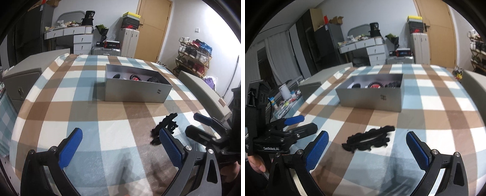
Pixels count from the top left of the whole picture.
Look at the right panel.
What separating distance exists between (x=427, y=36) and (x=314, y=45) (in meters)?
2.575

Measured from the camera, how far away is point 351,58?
2.060 meters

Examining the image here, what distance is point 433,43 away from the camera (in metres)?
1.324

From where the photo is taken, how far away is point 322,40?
1595mm

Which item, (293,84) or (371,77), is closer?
(371,77)

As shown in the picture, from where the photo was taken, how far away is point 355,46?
156.8cm

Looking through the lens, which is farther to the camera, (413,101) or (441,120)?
(413,101)

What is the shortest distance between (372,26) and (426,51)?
3.515ft

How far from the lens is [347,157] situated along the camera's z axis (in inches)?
5.95

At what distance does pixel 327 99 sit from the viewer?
1.190ft

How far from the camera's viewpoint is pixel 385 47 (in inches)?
59.38

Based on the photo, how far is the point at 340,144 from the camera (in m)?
0.178

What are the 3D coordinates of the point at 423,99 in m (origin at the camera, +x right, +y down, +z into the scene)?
(0.158, -0.014, 0.230)

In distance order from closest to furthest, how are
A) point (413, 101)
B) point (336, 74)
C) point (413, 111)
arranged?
point (413, 111) < point (413, 101) < point (336, 74)

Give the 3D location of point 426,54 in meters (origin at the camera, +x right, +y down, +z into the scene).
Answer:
(1.019, -0.863, 1.202)

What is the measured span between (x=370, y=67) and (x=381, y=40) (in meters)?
1.262

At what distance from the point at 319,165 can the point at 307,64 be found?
3082 millimetres
